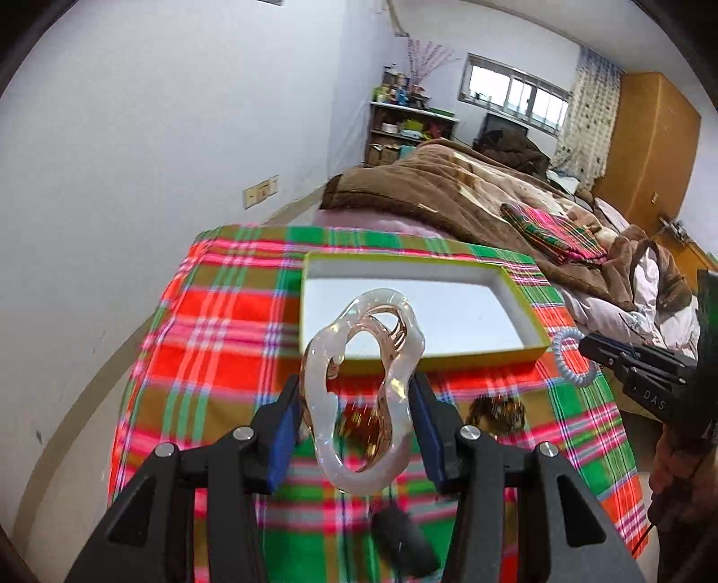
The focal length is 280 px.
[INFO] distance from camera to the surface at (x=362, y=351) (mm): 267
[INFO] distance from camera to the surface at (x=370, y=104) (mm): 1820
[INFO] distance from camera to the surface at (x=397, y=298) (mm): 127
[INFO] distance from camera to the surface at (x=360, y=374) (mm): 244
